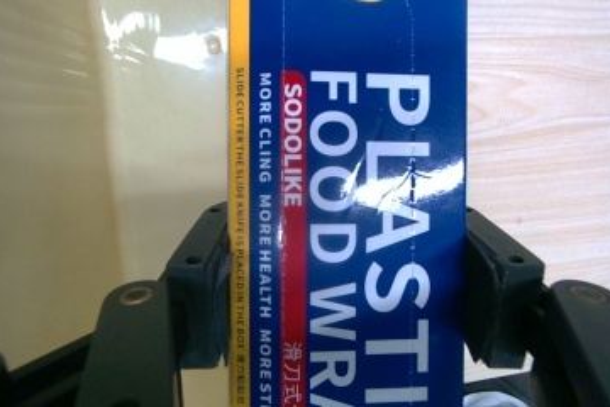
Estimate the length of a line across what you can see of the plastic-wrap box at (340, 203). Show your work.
Physical span ≈ 5.2 cm
Edge pixels: (231, 203), (465, 203)
Apparent span = 465 − 231 = 234 px
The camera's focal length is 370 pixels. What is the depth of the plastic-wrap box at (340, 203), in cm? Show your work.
Distance from the camera = focal length × physical span ÷ apparent span = 370 × 5.2 ÷ 234 = 8.2 cm
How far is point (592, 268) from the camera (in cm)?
32.4
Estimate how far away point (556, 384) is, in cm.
6.4
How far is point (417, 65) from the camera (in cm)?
8.1
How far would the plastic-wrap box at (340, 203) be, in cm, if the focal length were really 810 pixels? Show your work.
Distance from the camera = focal length × physical span ÷ apparent span = 810 × 5.2 ÷ 234 = 18.0 cm
